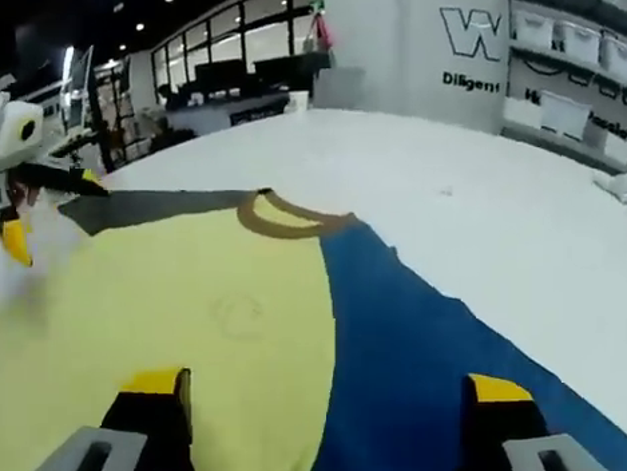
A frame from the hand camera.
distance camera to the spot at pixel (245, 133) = 28.2 inches
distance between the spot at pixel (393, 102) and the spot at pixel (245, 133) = 77.3 inches
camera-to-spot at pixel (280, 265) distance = 8.8 inches
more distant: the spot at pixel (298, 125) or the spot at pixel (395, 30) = The spot at pixel (395, 30)
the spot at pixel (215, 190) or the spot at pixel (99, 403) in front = The spot at pixel (99, 403)
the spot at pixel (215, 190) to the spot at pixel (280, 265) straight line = 8.0 inches
